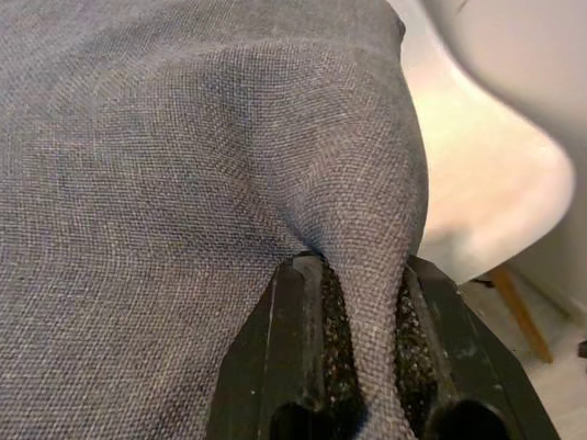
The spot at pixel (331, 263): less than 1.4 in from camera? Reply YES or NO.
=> NO.
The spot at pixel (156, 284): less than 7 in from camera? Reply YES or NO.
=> YES.
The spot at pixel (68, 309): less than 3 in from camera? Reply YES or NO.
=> NO.
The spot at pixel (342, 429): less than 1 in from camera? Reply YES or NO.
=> NO.
